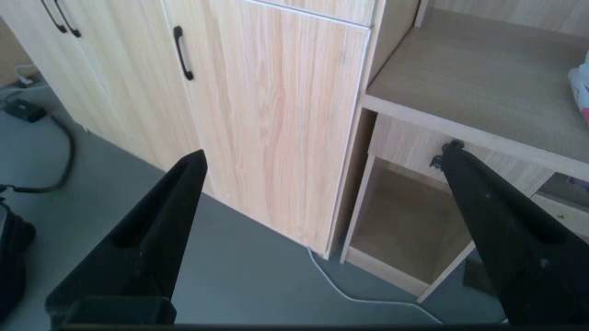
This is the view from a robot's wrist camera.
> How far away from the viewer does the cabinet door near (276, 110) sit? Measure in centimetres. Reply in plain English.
From where the picture was taken, the cabinet door near (276, 110) is about 66.2 cm away.
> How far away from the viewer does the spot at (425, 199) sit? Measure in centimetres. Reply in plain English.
From where the picture was taken, the spot at (425, 199) is about 107.4 cm away.
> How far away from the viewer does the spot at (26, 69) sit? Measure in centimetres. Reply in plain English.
From where the picture was taken, the spot at (26, 69) is about 150.7 cm away.
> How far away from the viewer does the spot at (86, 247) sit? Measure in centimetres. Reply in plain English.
From where the picture was taken, the spot at (86, 247) is about 100.4 cm away.
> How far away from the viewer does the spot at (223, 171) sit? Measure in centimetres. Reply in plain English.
From where the picture was taken, the spot at (223, 171) is about 93.6 cm away.
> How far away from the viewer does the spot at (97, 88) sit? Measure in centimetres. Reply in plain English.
From where the picture was taken, the spot at (97, 88) is about 98.3 cm away.
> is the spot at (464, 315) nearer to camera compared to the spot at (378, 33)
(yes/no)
no
